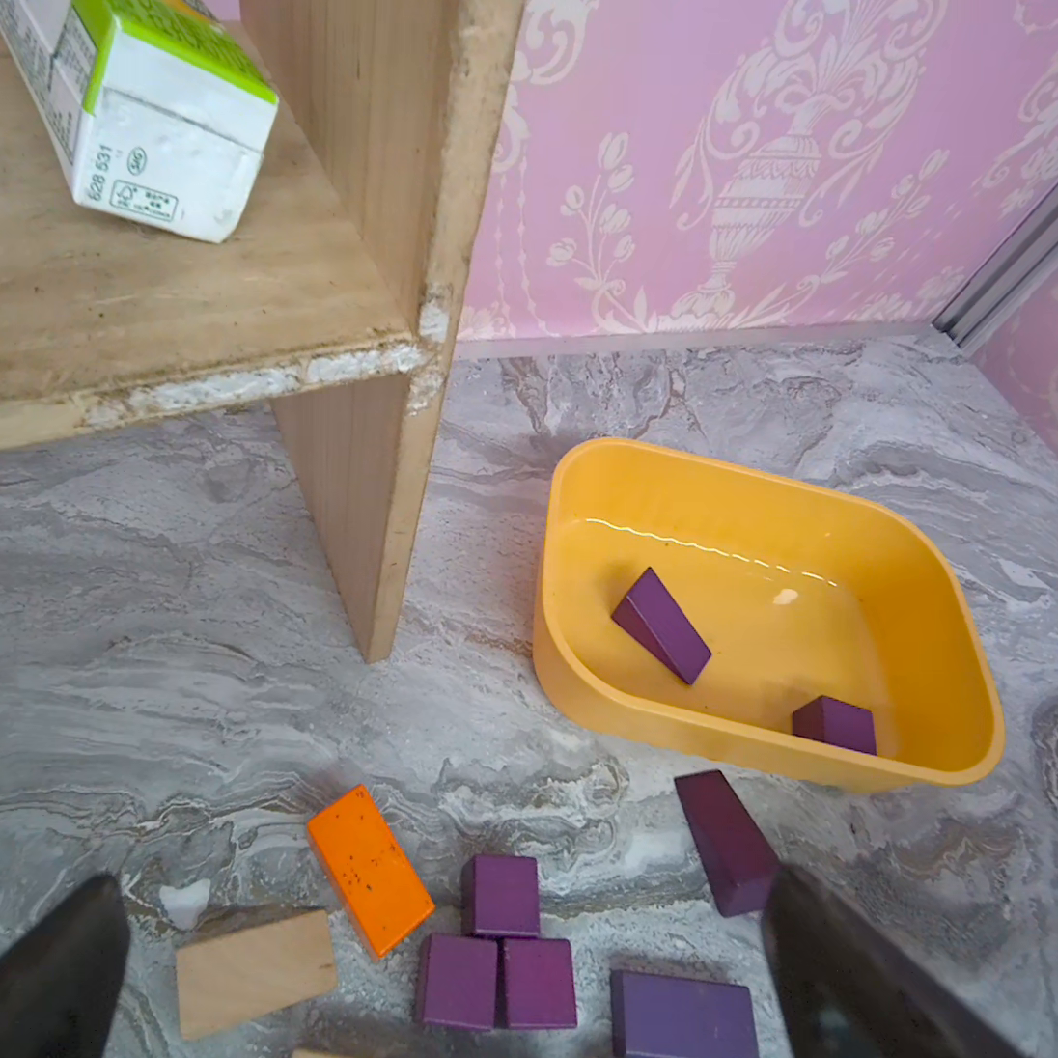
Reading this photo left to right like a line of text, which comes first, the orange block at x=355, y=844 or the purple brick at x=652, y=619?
The orange block.
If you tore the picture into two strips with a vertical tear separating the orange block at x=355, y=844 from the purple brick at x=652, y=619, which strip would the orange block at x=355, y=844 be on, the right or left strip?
Left.
